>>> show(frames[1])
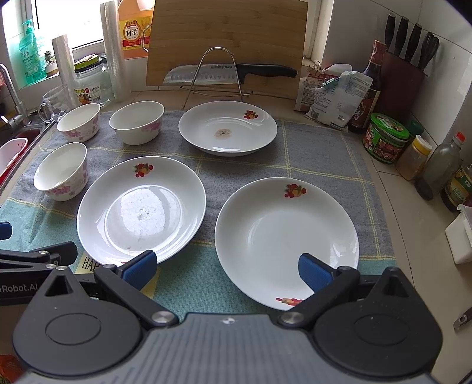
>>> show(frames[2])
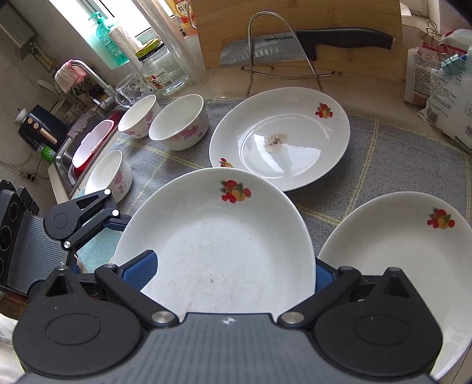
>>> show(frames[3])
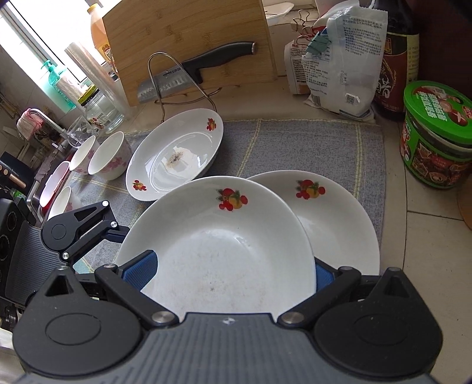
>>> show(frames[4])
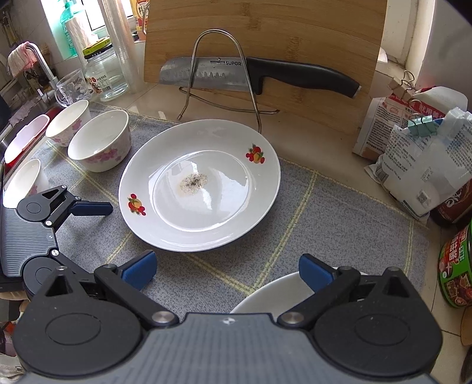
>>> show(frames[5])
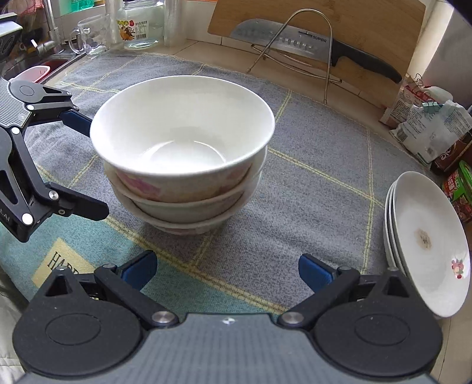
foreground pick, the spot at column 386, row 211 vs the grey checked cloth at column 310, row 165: spot at column 386, row 211
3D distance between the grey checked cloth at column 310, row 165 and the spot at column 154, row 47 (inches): 16.5
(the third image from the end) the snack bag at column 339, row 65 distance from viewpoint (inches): 7.9
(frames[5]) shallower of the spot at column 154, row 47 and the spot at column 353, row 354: spot at column 353, row 354
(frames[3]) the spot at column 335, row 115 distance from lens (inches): 10.5
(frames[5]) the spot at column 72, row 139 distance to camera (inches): 8.2
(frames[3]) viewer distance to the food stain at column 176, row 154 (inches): 13.6
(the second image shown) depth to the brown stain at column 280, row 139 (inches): 10.9
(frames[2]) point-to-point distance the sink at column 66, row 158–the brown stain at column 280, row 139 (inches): 43.1
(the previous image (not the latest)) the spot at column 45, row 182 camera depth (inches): 10.4
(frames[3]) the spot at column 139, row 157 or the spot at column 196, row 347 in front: spot at column 196, row 347
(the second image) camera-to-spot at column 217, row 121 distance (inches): 14.3
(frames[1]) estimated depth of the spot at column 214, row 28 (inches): 14.7
